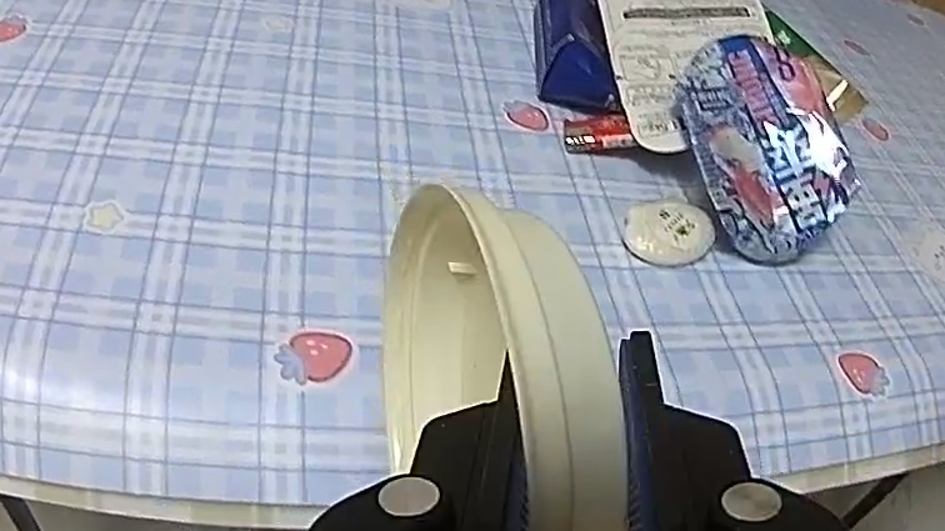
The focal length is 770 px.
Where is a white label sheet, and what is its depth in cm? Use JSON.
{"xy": [666, 21], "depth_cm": 48.0}
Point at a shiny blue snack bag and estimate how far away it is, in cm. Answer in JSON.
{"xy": [766, 148], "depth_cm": 40.8}
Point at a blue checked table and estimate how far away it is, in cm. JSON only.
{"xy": [79, 99], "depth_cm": 34.1}
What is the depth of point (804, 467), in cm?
31.9
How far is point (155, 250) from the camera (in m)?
0.288
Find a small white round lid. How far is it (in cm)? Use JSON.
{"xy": [666, 230], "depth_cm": 38.0}
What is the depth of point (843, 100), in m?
0.462
